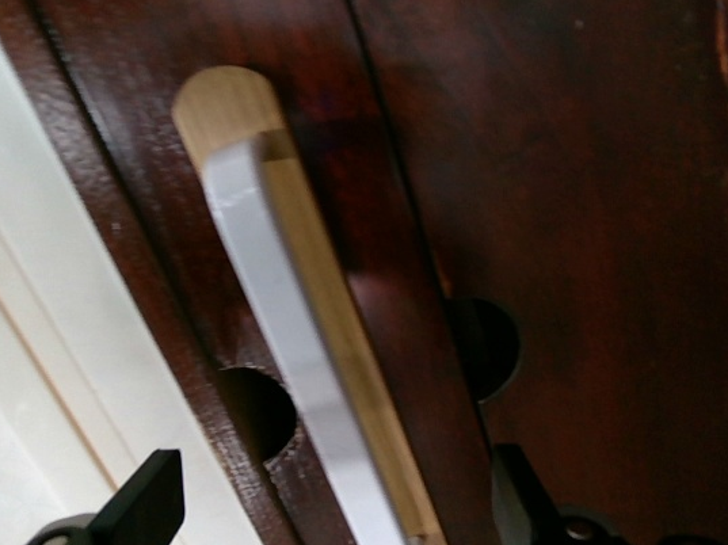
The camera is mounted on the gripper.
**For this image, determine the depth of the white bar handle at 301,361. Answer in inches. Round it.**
around 6 in

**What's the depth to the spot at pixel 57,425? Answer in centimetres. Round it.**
around 19 cm

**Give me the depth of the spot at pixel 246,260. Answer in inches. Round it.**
around 5 in

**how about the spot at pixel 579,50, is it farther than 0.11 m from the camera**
yes

